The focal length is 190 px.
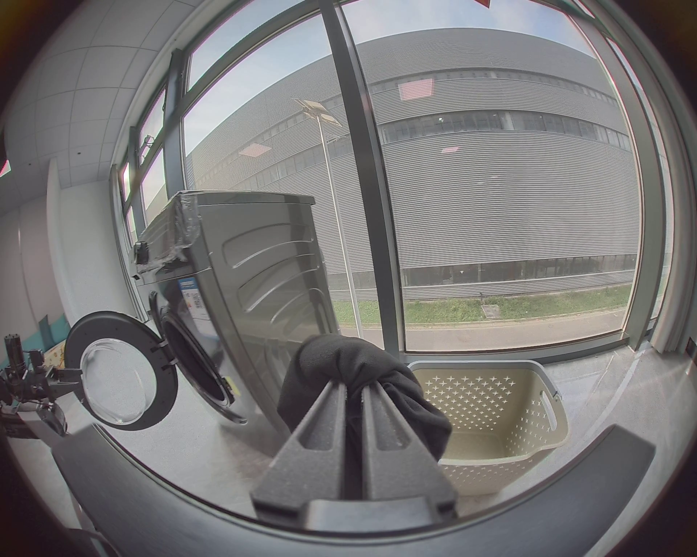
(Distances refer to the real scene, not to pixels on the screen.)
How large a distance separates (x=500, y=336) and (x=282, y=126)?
144.6cm

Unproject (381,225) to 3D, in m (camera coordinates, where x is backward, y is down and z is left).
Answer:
(-0.622, -0.179, -0.111)

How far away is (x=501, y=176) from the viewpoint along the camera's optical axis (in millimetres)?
528

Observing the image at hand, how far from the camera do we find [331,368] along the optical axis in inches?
3.36

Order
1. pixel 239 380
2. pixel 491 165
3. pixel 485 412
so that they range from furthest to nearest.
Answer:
pixel 491 165 > pixel 485 412 > pixel 239 380

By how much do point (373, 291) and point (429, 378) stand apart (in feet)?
1.504

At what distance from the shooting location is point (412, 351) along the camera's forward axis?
36.38 inches

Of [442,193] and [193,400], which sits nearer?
[442,193]

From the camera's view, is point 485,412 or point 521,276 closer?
point 485,412

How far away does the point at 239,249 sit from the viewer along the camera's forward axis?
0.306 m

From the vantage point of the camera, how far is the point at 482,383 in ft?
1.352

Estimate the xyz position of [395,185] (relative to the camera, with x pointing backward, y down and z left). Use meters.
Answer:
(-0.685, -0.367, -0.184)

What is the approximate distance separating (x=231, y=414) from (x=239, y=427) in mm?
66

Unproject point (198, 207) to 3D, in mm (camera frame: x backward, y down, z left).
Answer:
(-229, -107, 228)

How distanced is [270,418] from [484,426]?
0.661m

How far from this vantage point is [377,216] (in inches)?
24.18

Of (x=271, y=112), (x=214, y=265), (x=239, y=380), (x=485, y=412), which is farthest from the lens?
(x=271, y=112)

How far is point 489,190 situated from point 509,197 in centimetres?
8.5

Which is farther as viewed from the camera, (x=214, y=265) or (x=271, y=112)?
(x=271, y=112)

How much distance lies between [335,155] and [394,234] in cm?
41.4

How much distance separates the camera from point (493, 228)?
0.600 m

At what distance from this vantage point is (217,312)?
0.260 metres

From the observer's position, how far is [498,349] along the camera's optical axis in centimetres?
74.8
